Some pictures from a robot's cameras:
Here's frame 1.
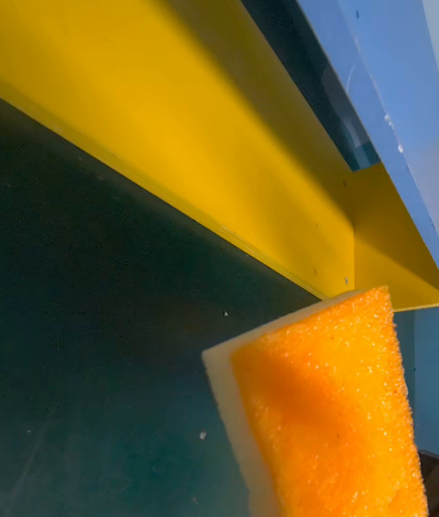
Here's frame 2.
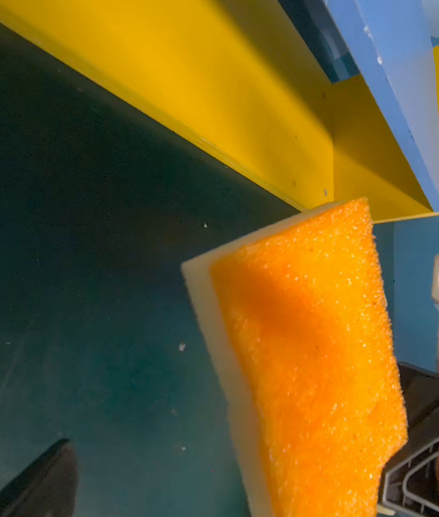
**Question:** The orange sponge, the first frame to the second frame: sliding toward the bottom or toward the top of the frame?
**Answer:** toward the top

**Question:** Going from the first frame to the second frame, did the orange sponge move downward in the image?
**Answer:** no

